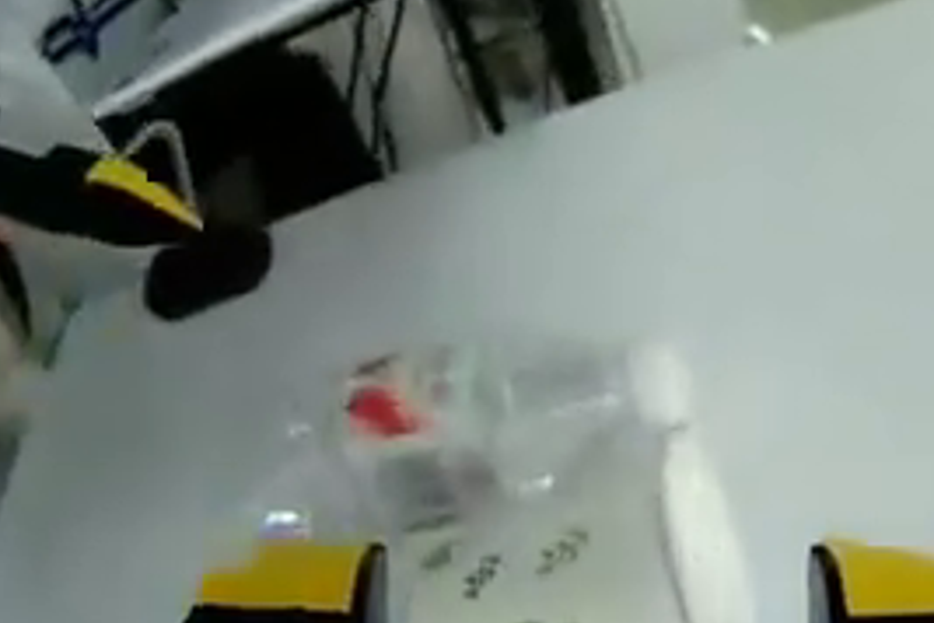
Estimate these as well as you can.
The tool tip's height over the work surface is 9.8 cm.
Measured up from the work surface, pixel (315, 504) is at 2.6 cm.
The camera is 21.4 cm above the work surface.
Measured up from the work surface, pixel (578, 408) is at 4.1 cm.
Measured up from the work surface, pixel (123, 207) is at 13.8 cm.
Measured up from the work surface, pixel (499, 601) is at 7.2 cm.
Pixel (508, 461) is 3.5 cm above the work surface.
